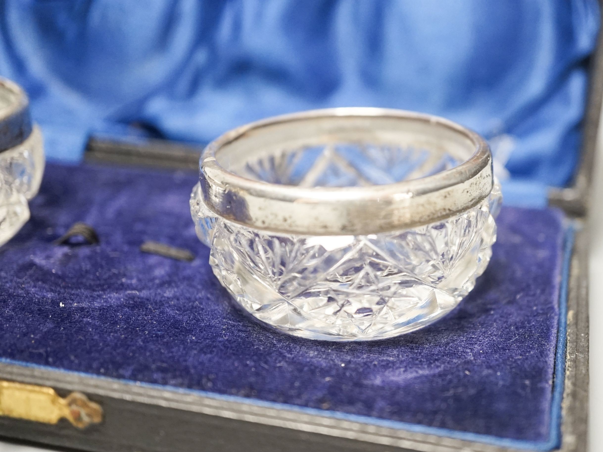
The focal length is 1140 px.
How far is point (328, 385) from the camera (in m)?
0.208
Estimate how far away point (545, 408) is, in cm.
20.3
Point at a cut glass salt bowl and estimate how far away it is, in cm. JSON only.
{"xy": [347, 220], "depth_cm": 20.2}
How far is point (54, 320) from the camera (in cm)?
22.9
